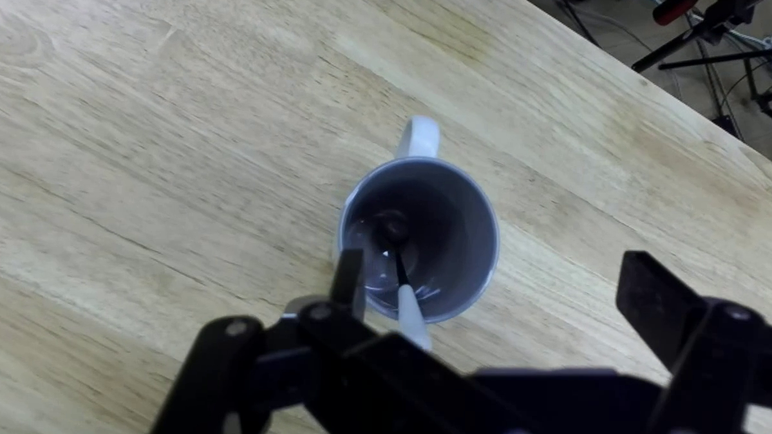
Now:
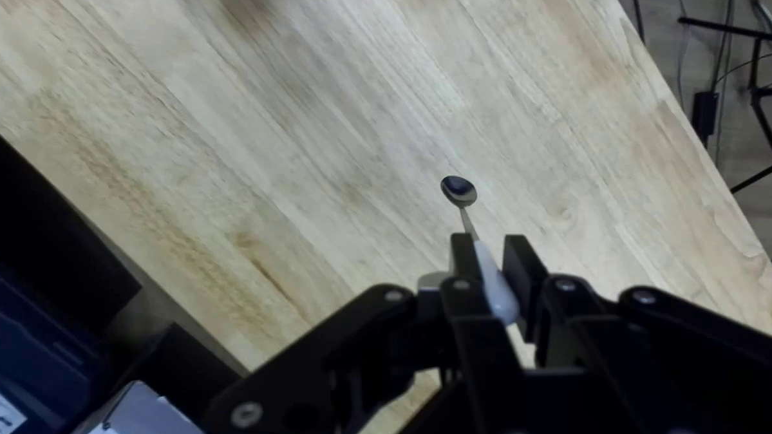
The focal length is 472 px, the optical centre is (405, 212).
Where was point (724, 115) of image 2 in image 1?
[743, 130]
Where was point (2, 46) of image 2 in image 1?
out of view
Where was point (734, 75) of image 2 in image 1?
[733, 93]
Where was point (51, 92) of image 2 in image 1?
out of view
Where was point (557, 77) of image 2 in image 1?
[714, 232]
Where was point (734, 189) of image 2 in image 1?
out of view
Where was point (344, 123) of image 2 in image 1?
hidden
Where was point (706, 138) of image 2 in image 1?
hidden
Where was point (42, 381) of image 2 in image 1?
out of view
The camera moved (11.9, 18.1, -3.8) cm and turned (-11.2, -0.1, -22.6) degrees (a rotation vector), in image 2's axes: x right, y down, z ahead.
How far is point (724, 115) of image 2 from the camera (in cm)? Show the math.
Match in image 1: (743, 130)
Lens distortion: small
Without the rotation = (743, 130) rotated by (11.2, 0.1, 22.6) degrees = (777, 177)
Parallax in y = 177 − 115 = 62 px
Pixels from centre = 177 − 212 = -35 px
Depth = (focal length × move down − pixels from centre × move ahead) / parallax = (472 × 18.1 − (-35) × (-3.8)) / 62 = (8543.2 − 133) / 62 = 8410.2 / 62 = 135.6 cm
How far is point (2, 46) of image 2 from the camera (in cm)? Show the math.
Match in image 1: out of view, so can't triangulate
Depth by eye ≈ 37.1 cm
